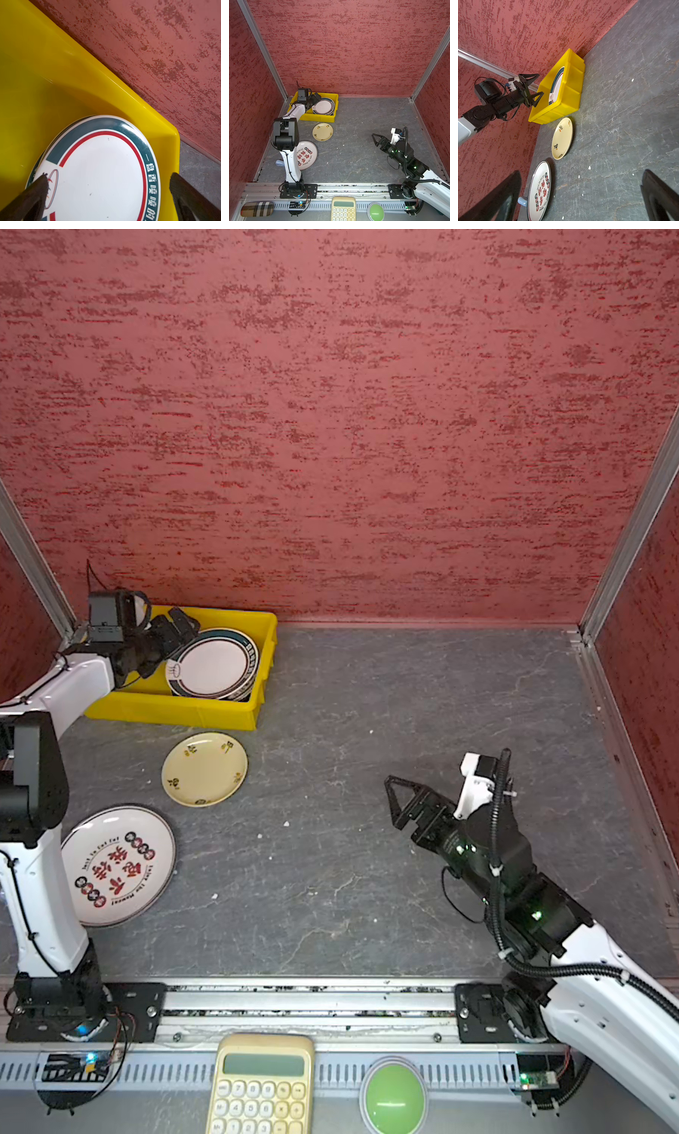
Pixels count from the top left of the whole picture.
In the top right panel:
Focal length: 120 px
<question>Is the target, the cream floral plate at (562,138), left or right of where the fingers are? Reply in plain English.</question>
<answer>The cream floral plate at (562,138) is positioned to the gripper's left.</answer>
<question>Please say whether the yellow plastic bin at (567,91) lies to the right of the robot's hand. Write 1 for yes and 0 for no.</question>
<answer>0</answer>
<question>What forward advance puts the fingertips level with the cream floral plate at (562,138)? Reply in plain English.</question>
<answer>The forward distance from the fingertips along the tool axis to the cream floral plate at (562,138) is 33.8 centimeters.</answer>
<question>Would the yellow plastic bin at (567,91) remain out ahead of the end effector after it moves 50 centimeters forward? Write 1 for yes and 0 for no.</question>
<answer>0</answer>
